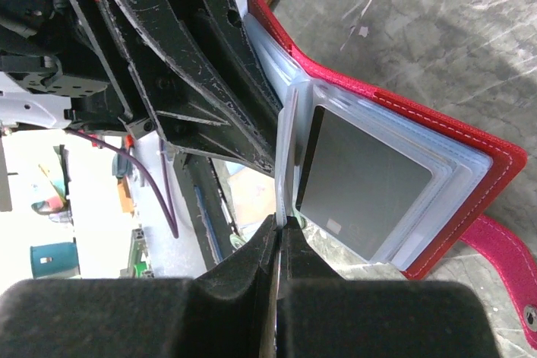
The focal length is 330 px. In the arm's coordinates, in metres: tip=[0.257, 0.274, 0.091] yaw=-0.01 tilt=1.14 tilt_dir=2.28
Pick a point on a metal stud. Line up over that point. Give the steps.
Metal stud: at (532, 318)
Going straight down, the gripper lands at: (306, 218)
Offset right in the image ≈ 0.072 m
Offset up in the image ≈ -0.038 m
Image right, in the arm's axes = (cos(yaw), sin(yaw)) = (cos(-0.01), sin(-0.01)) = (1.000, -0.010)
Image up, in the arm's axes = (-sin(yaw), cos(yaw)) = (0.010, 1.000)
Move = offset right · image right + offset up · image up = 0.072 · (1.000, -0.010) + (-0.038) · (0.010, 1.000) = (0.072, -0.039) m
Goal = tip + move = (0.257, 0.274) + (0.072, -0.039) = (0.329, 0.235) m
Length of the move = √(0.072² + (-0.039)²) = 0.082 m
Lined up before the move (within 0.02 m)? 0.082 ≥ 0.02, so no
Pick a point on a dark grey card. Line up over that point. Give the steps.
Dark grey card: at (361, 182)
Going straight down, the gripper lands at: (306, 218)
Offset right in the image ≈ 0.031 m
Offset up in the image ≈ 0.020 m
Image right, in the arm's axes = (cos(yaw), sin(yaw)) = (cos(-0.01), sin(-0.01)) = (1.000, -0.010)
Image up, in the arm's axes = (-sin(yaw), cos(yaw)) = (0.010, 1.000)
Move = offset right · image right + offset up · image up = 0.031 · (1.000, -0.010) + 0.020 · (0.010, 1.000) = (0.031, 0.020) m
Goal = tip + move = (0.257, 0.274) + (0.031, 0.020) = (0.288, 0.294) m
Length of the move = √(0.031² + 0.020²) = 0.037 m
Lined up before the move (within 0.02 m)? 0.037 ≥ 0.02, so no
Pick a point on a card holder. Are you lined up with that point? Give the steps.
Card holder: at (502, 163)
Going straight down, the gripper lands at: (306, 218)
Offset right in the image ≈ 0.075 m
Offset up in the image ≈ 0.029 m
Image right, in the arm's axes = (cos(yaw), sin(yaw)) = (cos(-0.01), sin(-0.01)) = (1.000, -0.010)
Image up, in the arm's axes = (-sin(yaw), cos(yaw)) = (0.010, 1.000)
Move = offset right · image right + offset up · image up = 0.075 · (1.000, -0.010) + 0.029 · (0.010, 1.000) = (0.075, 0.028) m
Goal = tip + move = (0.257, 0.274) + (0.075, 0.028) = (0.332, 0.302) m
Length of the move = √(0.075² + 0.028²) = 0.080 m
Lined up (within 0.02 m)? 0.080 ≥ 0.02, so no
